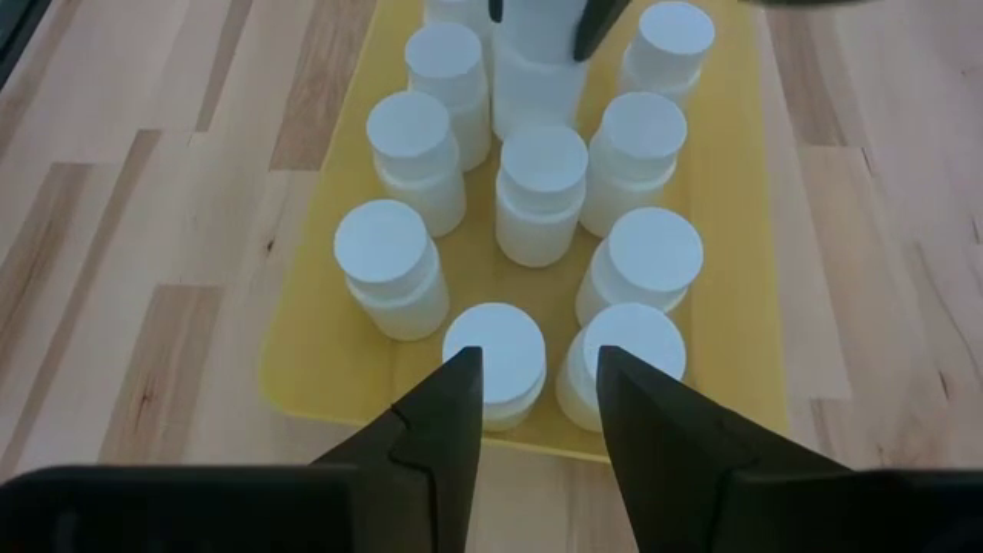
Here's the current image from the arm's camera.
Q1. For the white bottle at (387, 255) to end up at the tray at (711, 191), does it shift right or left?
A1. right

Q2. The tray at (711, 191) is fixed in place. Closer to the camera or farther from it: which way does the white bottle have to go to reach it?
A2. farther

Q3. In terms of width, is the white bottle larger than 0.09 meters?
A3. no

